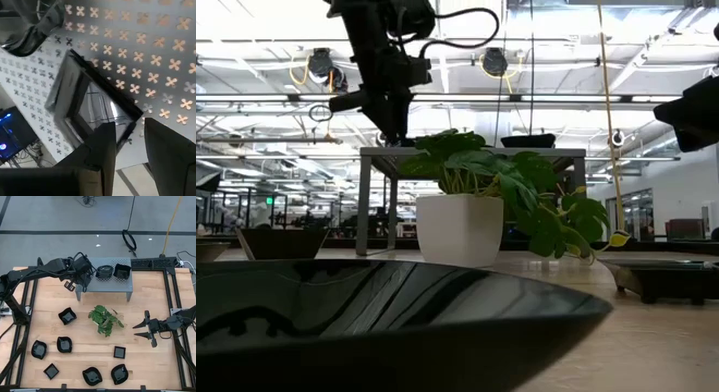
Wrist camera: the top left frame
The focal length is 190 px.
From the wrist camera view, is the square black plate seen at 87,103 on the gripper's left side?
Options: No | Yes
Yes
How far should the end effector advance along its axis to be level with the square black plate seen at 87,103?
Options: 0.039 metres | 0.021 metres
0.039 metres
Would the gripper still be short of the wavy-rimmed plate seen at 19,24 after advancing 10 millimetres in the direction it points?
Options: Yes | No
Yes
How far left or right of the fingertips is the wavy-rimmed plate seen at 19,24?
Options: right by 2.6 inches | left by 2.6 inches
left by 2.6 inches
